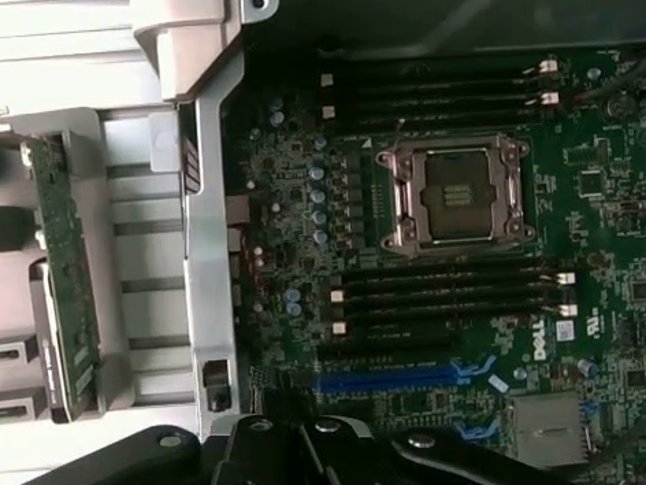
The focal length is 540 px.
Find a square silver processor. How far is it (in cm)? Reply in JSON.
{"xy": [457, 187], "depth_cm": 35.3}
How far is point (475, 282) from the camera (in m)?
0.35
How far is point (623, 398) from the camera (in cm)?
35.6
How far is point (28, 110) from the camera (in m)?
0.37
